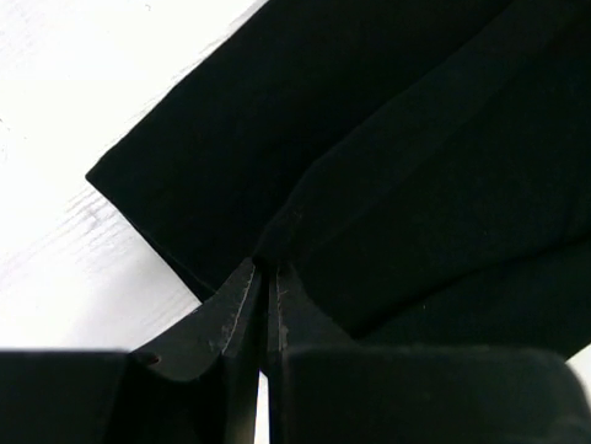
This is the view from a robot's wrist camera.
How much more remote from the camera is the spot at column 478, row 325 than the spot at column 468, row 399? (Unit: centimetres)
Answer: Roughly 25.9 cm.
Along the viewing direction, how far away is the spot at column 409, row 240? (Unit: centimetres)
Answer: 28.0 cm from the camera.
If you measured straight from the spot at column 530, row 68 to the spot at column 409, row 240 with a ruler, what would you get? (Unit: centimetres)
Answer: It's about 12.2 cm.
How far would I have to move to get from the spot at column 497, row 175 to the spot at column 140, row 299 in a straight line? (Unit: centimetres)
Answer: Roughly 21.5 cm.
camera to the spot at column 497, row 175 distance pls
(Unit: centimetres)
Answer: 28.4 cm or so.
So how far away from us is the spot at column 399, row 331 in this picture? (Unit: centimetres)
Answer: Around 28.4 cm.
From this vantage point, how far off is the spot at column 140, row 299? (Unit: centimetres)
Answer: The camera is 25.6 cm from the spot at column 140, row 299.
